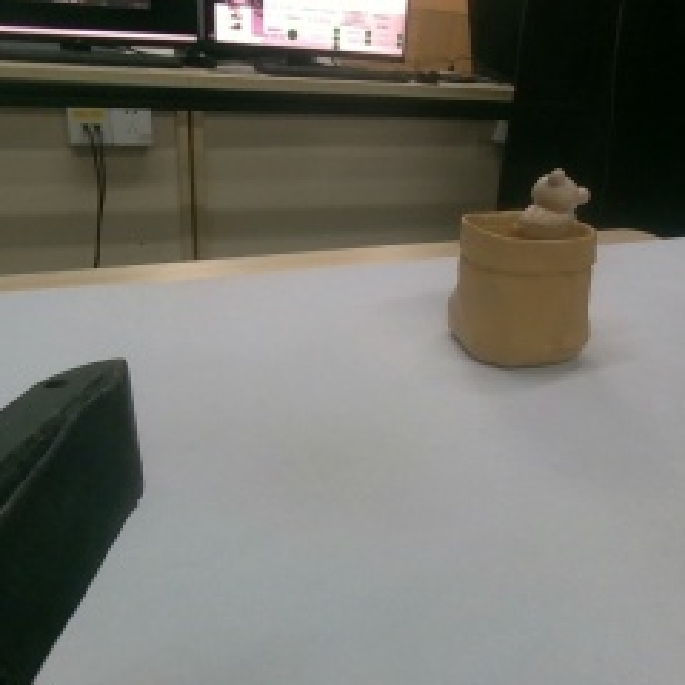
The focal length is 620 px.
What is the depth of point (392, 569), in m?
0.22
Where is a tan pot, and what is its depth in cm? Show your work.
Pixel: (518, 301)
Opposite edges: (456, 284), (587, 297)
Size in the image = sqrt((587 - 456)**2 + (297 - 284)**2) = 132 px
Real size ~ 7.4 cm
Distance from the camera = focal length * real size / size in the image = 620 * 7.4 / 132 = 34.8 cm
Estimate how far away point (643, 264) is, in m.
0.56
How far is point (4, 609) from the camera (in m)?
0.06
